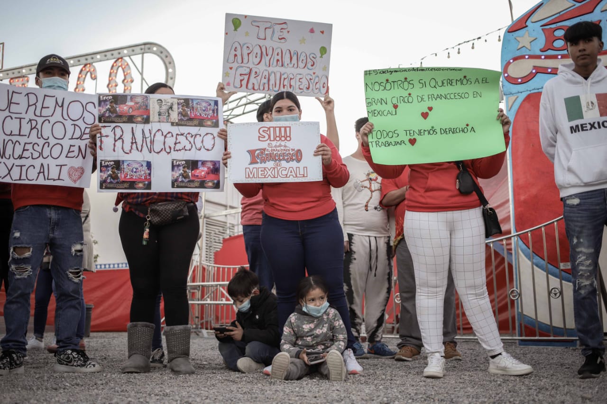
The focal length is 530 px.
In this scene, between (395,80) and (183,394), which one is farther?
(395,80)

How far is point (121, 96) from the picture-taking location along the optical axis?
3629 mm

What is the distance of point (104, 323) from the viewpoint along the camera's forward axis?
9.23 m

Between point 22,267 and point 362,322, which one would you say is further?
point 362,322

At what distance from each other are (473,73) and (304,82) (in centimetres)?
125

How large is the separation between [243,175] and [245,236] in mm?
1249

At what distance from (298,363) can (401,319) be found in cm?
149

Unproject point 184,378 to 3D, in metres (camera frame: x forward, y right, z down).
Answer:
(2.97, -0.66, 0.98)

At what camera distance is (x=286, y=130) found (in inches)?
140

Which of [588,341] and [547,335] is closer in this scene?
[588,341]

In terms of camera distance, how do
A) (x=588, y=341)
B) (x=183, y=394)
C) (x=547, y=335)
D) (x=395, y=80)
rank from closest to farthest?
(x=183, y=394) → (x=588, y=341) → (x=395, y=80) → (x=547, y=335)

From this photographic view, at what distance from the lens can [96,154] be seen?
3521 mm

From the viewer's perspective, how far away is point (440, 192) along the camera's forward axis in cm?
318

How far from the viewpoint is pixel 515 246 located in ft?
17.7

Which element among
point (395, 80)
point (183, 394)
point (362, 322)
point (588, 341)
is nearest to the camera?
point (183, 394)

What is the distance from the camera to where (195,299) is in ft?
32.1

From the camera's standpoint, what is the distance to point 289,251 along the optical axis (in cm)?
333

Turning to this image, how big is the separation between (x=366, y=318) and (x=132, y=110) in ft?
8.05

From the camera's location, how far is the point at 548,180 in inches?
209

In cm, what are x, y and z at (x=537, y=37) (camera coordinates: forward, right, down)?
(543, 237, -167)

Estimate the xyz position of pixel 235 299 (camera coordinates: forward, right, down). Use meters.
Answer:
(3.64, -0.46, 0.66)

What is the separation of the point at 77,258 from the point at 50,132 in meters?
0.86

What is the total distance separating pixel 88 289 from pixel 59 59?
255 inches
